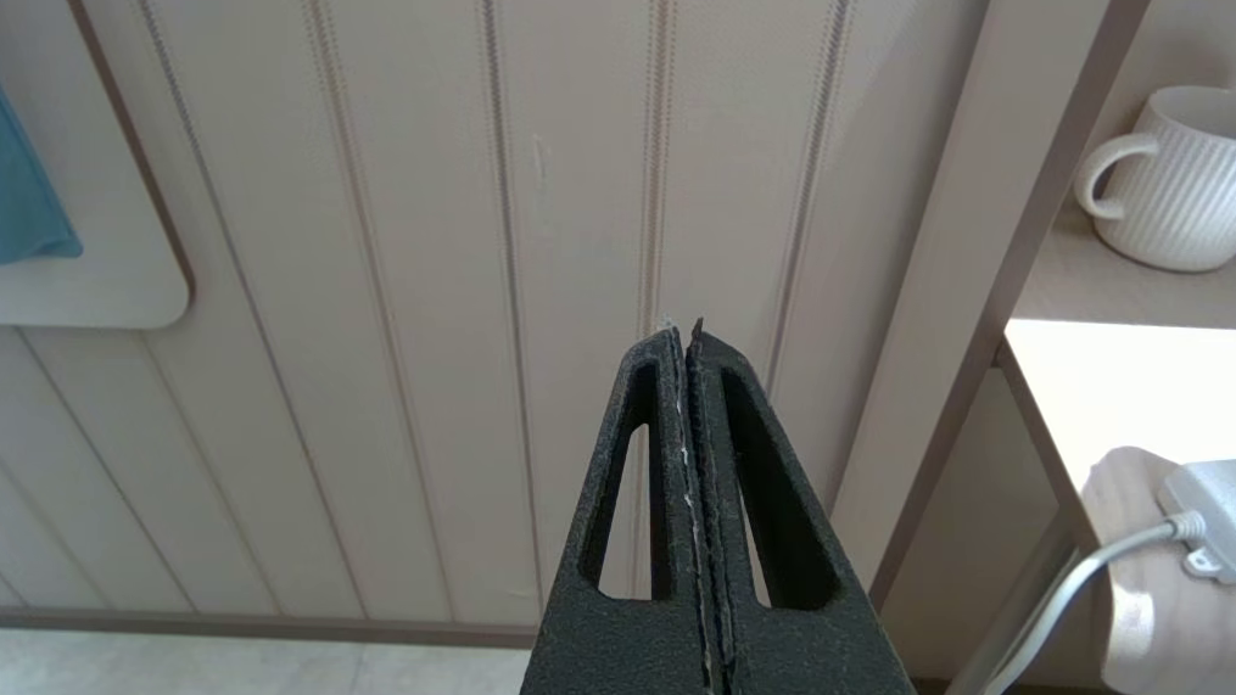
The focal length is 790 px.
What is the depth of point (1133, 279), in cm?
48.5
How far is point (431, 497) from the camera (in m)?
0.833
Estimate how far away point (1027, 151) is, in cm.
40.0
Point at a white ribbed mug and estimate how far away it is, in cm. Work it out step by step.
Position in the image: (1214, 143)
Edge pixels: (1130, 257), (1232, 92)
Apparent span = sqrt((1232 - 1130)^2 + (257 - 92)^2) = 194 px
Actual span: about 11.5 cm
Distance from the camera = focal length * actual span / apparent span = 790 * 11.5 / 194 = 46.8 cm
